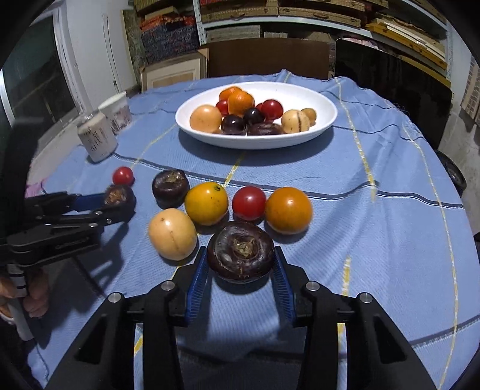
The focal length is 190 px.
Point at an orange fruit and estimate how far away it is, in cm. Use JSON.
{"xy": [289, 213], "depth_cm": 13.1}
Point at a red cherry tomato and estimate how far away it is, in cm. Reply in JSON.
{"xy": [124, 175], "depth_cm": 19.7}
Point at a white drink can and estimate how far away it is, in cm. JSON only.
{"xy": [97, 137], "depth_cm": 24.0}
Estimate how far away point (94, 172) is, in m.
0.253
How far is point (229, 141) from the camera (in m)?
0.192
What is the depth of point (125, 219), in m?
0.170
